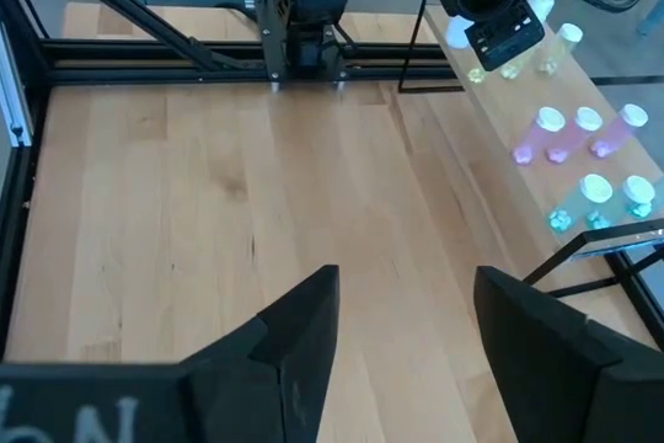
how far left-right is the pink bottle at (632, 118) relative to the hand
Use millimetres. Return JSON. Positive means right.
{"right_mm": 269}
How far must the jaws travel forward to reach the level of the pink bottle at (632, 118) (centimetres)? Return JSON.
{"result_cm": 33}
